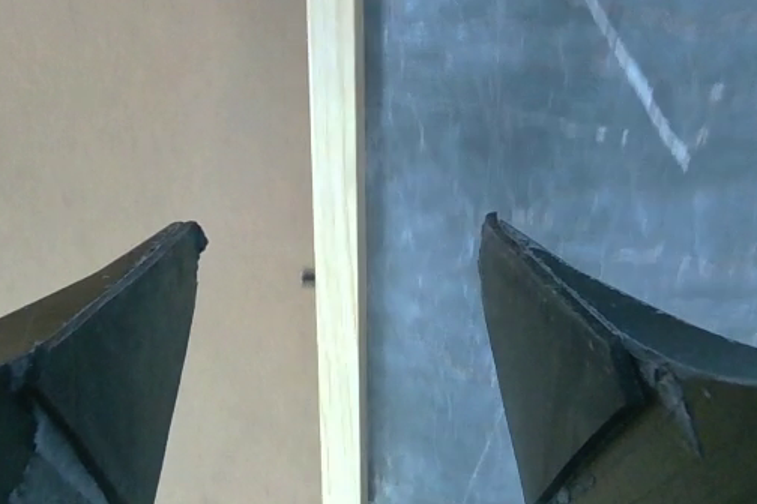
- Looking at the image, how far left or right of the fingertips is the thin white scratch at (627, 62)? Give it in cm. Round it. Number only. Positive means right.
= 9
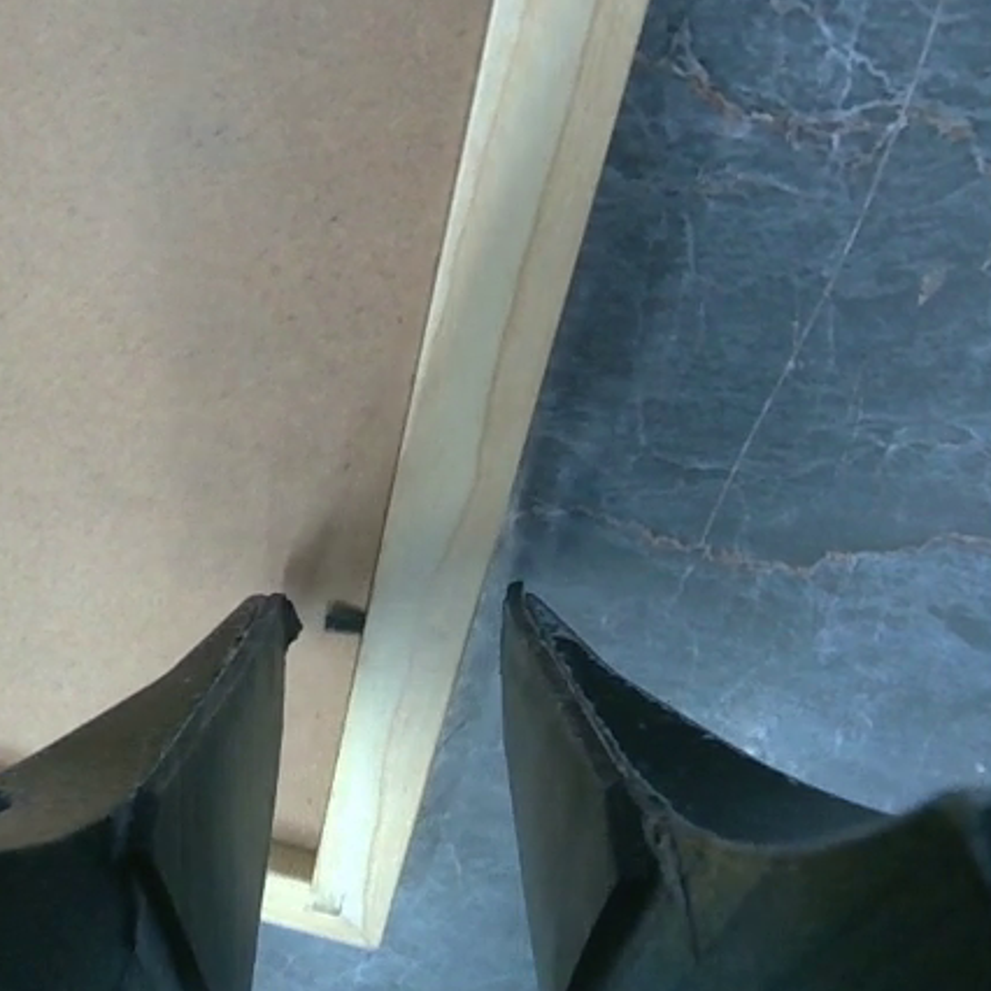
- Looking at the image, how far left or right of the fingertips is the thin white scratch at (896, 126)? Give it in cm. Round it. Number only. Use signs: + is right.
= 6
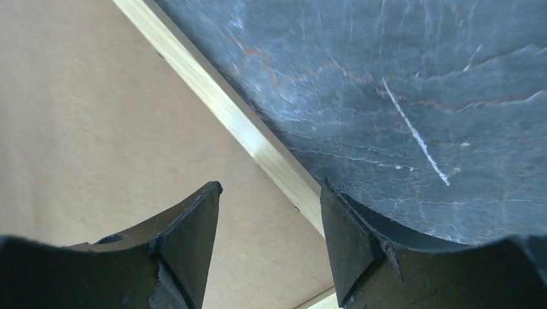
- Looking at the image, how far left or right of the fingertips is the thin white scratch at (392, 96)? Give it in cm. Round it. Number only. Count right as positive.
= 7
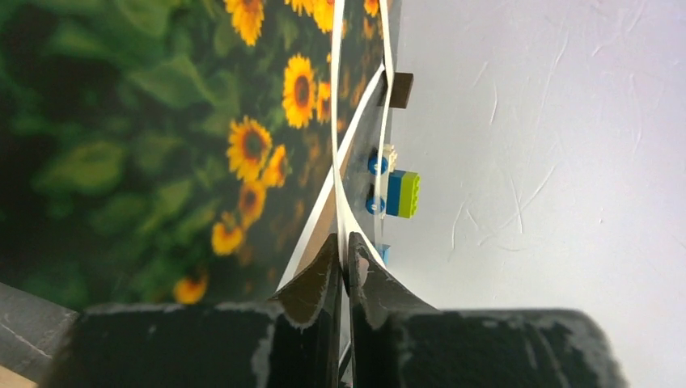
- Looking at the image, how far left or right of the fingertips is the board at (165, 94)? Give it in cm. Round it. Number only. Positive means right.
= -8
